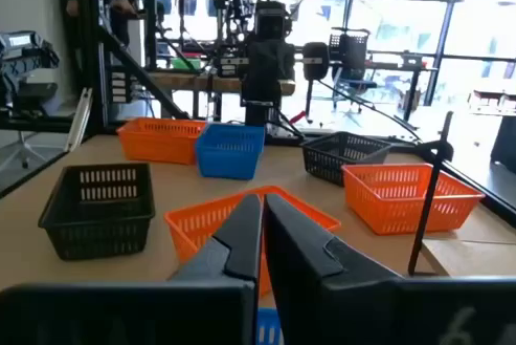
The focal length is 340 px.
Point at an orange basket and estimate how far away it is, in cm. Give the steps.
Pixel: (156, 139)
Edges: (119, 137), (194, 142)
Size in pixels = √((194 − 119)² + (142 − 137)²) = 75 px
Actual size ≈ 14.1 cm
Depth = focal length × actual size ÷ size in pixels = 340 × 14.1 ÷ 75 = 63.9 cm
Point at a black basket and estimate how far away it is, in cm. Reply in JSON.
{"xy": [90, 236], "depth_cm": 36.7}
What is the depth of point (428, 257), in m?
0.341
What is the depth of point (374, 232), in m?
0.462
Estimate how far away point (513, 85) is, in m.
3.334
